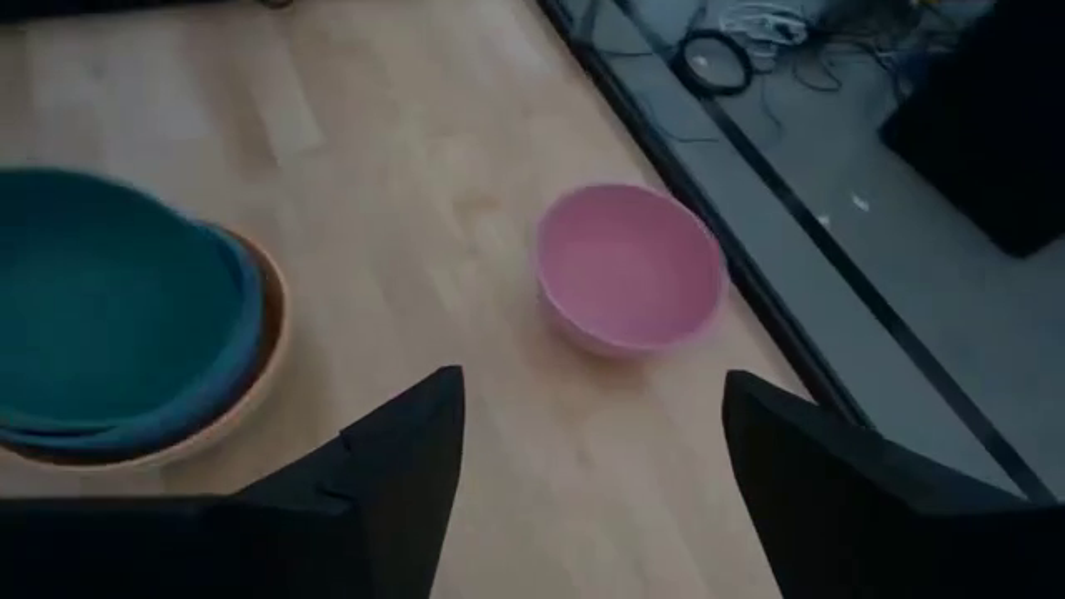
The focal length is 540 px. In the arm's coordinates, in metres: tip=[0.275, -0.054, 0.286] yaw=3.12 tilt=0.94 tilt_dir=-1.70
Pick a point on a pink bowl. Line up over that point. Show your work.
Pink bowl: at (629, 265)
Where the gripper would land: (485, 570)
Offset right in the image ≈ 0.111 m
Offset up in the image ≈ 0.241 m
Image right, in the arm's axes = (cos(yaw), sin(yaw)) = (cos(3.12), sin(3.12)) = (-1.000, 0.022)
Image up, in the arm's axes = (-sin(yaw), cos(yaw)) = (-0.022, -1.000)
Move = offset right × image right + offset up × image up = 0.111 × (-1.000, 0.022) + 0.241 × (-0.022, -1.000) = (-0.116, -0.239) m
Target = tip + move = (0.275, -0.054) + (-0.116, -0.239) = (0.159, -0.293) m
Distance to move = √((-0.116)² + (-0.239)²) = 0.266 m
Lined up already (within 0.02 m)? 0.266 ≥ 0.02, so no
